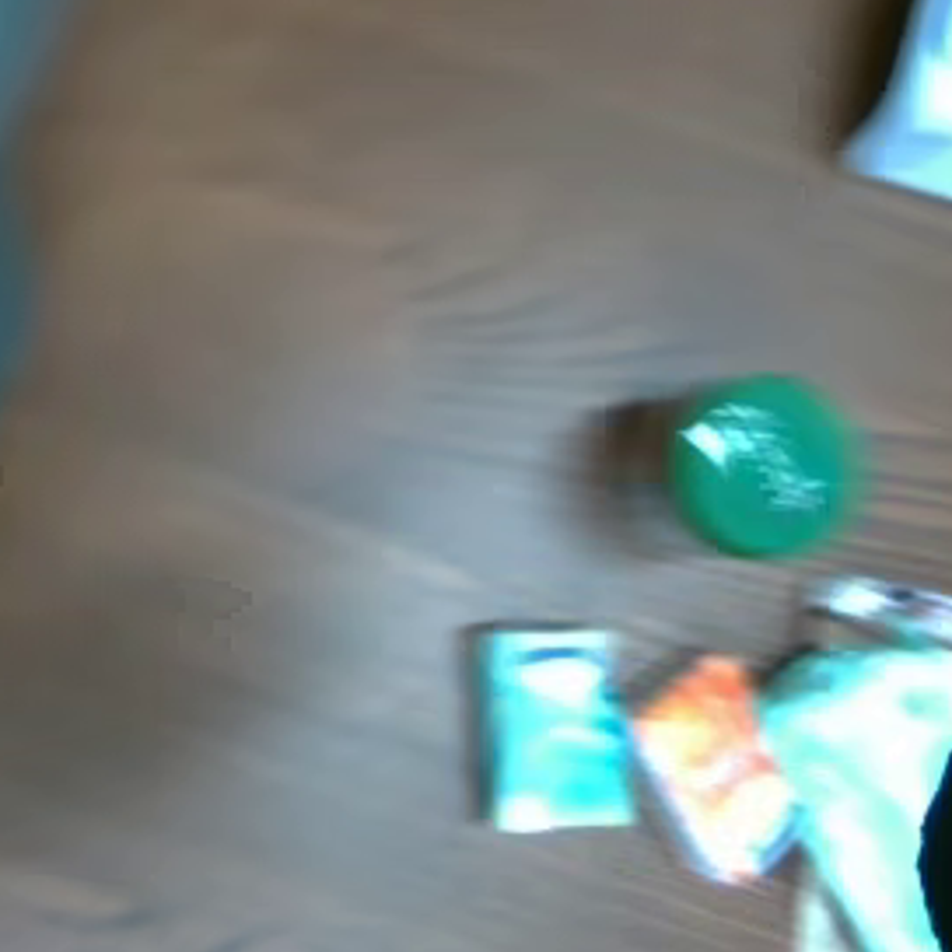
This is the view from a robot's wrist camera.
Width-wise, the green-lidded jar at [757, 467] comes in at 0.069 m.
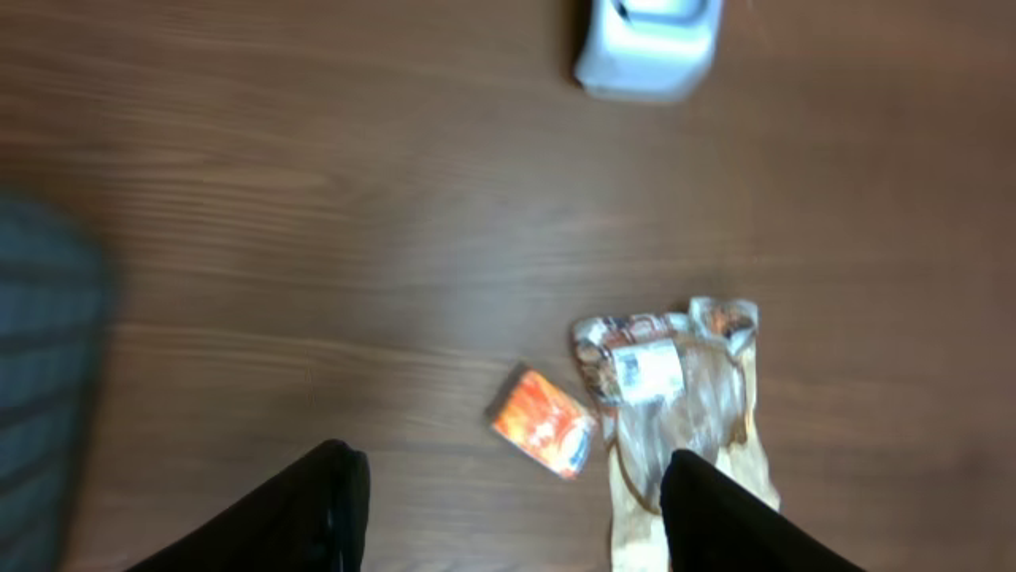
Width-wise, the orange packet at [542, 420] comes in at 0.052 m.
